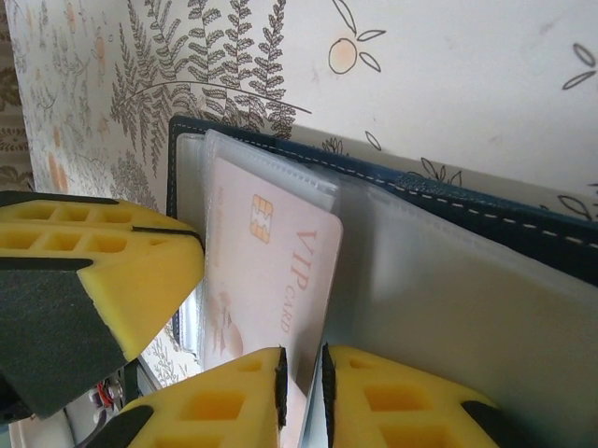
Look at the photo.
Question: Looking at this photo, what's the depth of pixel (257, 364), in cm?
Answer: Around 8 centimeters.

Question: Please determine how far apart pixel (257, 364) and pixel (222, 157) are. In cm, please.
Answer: Straight line: 6 centimeters.

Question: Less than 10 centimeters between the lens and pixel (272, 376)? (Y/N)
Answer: Y

